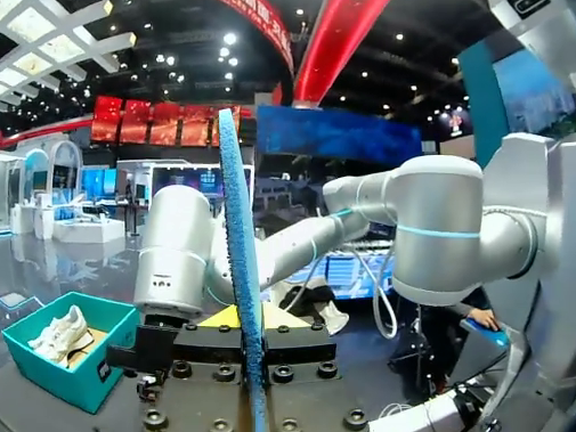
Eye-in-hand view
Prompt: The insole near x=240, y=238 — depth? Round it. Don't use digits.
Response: Nine centimetres.

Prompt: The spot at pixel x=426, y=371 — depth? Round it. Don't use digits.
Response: One hundred twenty-four centimetres.

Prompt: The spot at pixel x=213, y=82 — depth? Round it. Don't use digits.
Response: Five hundred fifty-three centimetres.

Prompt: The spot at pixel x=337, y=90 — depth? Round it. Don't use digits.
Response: Five hundred sixty-nine centimetres.

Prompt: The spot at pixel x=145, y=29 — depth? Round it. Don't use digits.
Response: Three hundred thirteen centimetres.

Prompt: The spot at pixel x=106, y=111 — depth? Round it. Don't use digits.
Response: Four hundred ninety-nine centimetres.

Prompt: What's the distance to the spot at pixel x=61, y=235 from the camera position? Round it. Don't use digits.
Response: Three hundred thirty-five centimetres.

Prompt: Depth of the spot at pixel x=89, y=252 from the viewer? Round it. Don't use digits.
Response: Three hundred forty-eight centimetres.

